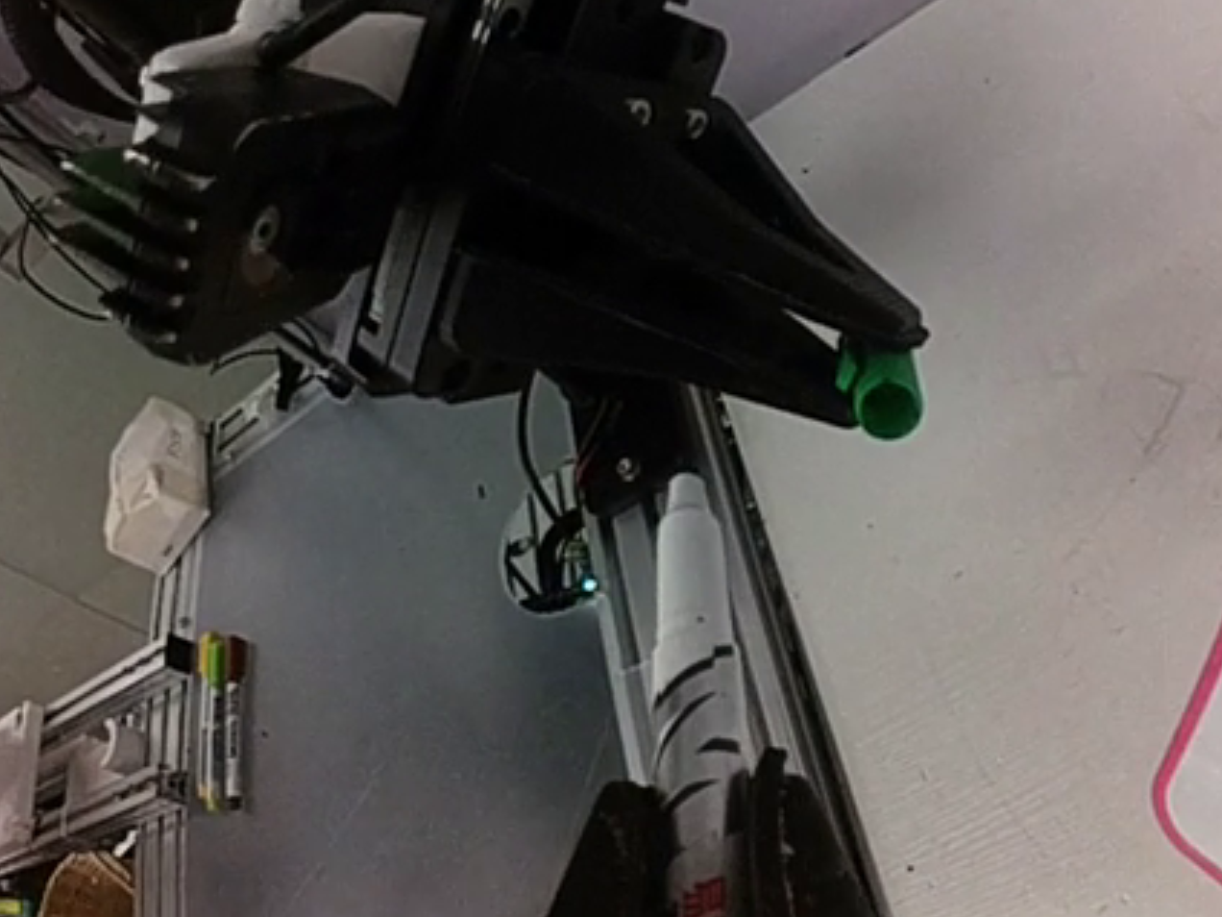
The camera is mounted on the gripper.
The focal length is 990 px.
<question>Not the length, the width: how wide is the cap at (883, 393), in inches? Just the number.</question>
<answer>0.5</answer>
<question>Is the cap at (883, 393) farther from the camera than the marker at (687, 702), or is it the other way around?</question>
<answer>cap</answer>
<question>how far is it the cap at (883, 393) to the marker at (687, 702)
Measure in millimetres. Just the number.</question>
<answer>74</answer>
